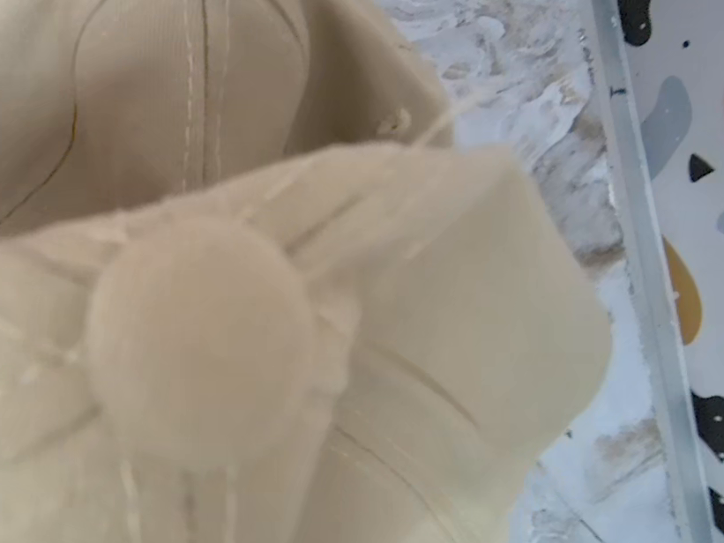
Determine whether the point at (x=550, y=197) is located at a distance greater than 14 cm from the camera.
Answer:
Yes
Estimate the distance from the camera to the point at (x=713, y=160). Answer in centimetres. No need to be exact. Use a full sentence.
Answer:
Along the camera's viewing axis, the point at (x=713, y=160) is 34 cm out.
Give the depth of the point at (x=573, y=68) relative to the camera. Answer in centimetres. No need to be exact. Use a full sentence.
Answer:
The camera is separated from the point at (x=573, y=68) by 29 cm.
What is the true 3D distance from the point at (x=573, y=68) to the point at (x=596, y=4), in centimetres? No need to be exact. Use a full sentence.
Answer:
The point at (x=573, y=68) and the point at (x=596, y=4) are 10 cm apart.
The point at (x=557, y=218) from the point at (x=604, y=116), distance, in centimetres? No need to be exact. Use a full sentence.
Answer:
From the point at (x=557, y=218) to the point at (x=604, y=116) it is 6 cm.
